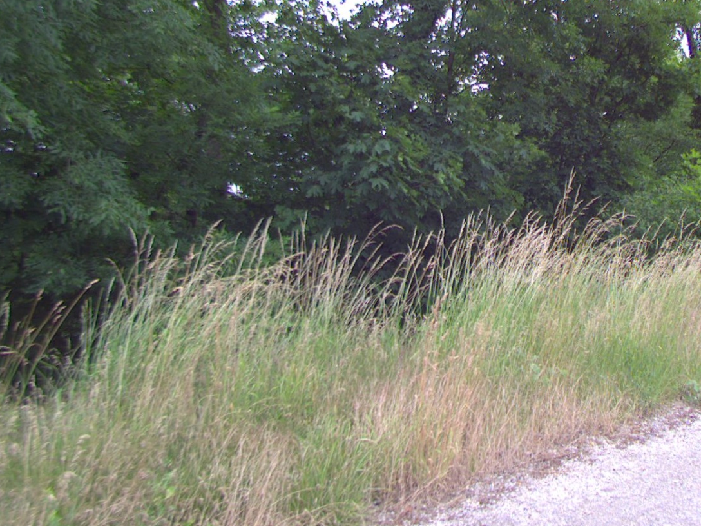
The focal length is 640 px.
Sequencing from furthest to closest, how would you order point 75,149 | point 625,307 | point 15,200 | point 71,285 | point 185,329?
point 185,329, point 15,200, point 71,285, point 75,149, point 625,307

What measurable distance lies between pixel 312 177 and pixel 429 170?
1.65m

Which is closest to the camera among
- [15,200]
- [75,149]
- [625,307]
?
[625,307]

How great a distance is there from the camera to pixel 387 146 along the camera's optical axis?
24.6 ft

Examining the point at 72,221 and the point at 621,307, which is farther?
the point at 72,221

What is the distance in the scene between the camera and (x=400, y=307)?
11254 millimetres

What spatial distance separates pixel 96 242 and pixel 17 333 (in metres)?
1.83

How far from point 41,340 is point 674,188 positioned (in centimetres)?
955

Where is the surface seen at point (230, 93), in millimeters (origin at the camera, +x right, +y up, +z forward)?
(-1328, 1853, 7419)

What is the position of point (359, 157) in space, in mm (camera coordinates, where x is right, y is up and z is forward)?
(143, 1333, 8408)

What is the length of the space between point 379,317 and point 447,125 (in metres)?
3.64

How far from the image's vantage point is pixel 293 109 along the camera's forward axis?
785 centimetres

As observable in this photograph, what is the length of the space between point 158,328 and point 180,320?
0.33 meters

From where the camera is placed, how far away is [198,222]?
8.33 m

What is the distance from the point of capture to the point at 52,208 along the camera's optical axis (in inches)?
284

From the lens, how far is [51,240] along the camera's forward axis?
7.29m

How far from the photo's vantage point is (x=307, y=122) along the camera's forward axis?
9633mm

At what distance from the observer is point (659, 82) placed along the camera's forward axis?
1116cm

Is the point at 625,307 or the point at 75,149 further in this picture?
the point at 75,149

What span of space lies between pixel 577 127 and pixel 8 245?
8879mm

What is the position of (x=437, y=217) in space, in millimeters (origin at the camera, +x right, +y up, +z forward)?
(1362, 682, 9824)

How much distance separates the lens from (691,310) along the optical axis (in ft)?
18.0

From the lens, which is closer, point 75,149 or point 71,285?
point 75,149
